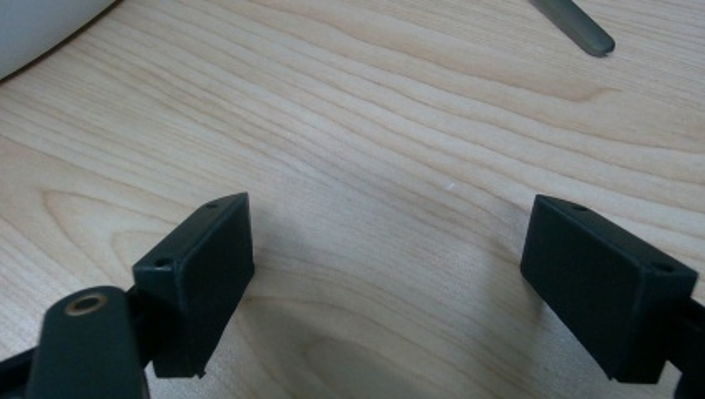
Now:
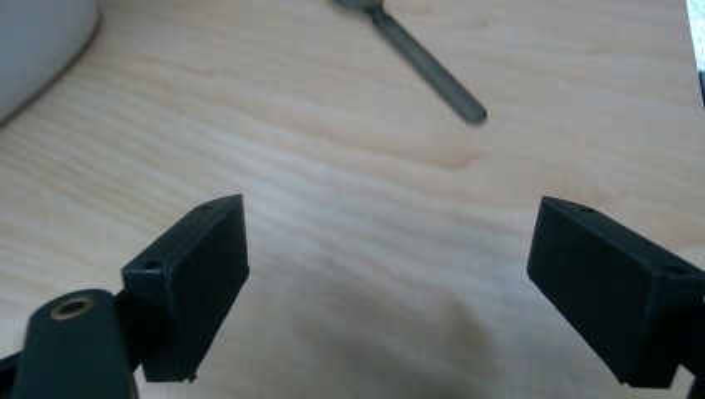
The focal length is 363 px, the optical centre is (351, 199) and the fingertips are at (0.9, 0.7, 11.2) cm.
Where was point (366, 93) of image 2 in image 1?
[472, 19]
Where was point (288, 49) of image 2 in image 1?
out of view
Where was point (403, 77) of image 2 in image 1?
[515, 4]
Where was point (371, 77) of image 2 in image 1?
[477, 2]
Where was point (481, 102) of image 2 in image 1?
[609, 33]
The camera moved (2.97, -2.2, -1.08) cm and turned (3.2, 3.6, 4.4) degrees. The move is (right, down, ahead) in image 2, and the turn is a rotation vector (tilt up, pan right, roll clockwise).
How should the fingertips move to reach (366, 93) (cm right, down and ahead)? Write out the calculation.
Same point in image 1: (472, 19)
Lens distortion: small
Without the rotation = (472, 19) rotated by (-3.2, -3.6, -4.4) degrees = (432, 39)
Parallax in x = 432 - 366 = 66 px
Pixels from centre = 432 - 351 = 81 px
Depth = (focal length * move right - pixels from centre * move ahead) / parallax = (363 * 2.97 - 81 * (-1.08)) / 66 = (1078.11 - (-87.48)) / 66 = 1165.59 / 66 = 17.7 cm
Right of the camera = (x - centre x) * depth / focal length = (366 - 351) * 17.7 / 363 = 0.7 cm
Down from the camera = (y - centre y) * depth / focal length = (93 - 199) * 17.7 / 363 = -5.2 cm
From the fingertips = (right, down, depth) - fingertips = (0.7, -5.2, 17.7) - (0.9, 0.7, 11.2) = (-0.2, -5.9, 6.5) cm
Between the fingers? no
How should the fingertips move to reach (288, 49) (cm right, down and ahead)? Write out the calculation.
Same point in image 1: out of view, so can't triangulate
Estimated depth ~ 19.2 cm
Right of the camera = (x - centre x) * depth / focal length = (288 - 351) * 19.2 / 363 = -3.3 cm
Down from the camera = (y - centre y) * depth / focal length = (49 - 199) * 19.2 / 363 = -7.9 cm
From the fingertips = (right, down, depth) - fingertips = (-3.3, -7.9, 19.2) - (0.9, 0.7, 11.2) = (-4.2, -8.6, 8.0) cm
Between the fingers? no
